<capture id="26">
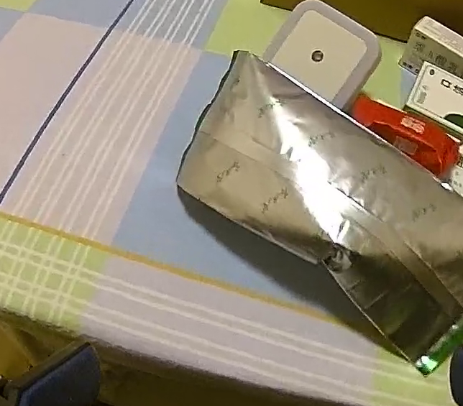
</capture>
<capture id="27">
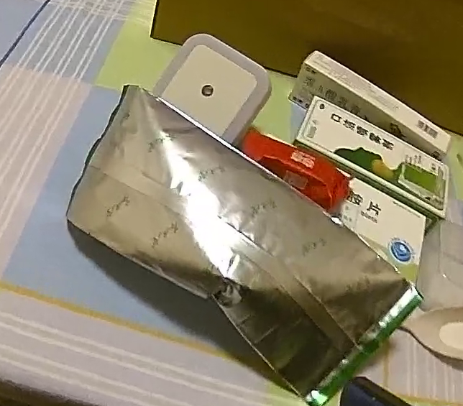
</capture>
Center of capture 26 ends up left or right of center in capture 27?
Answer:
left
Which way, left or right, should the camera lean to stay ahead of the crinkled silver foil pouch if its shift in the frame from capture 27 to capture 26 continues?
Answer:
right
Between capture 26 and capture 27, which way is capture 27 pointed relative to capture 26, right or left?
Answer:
right
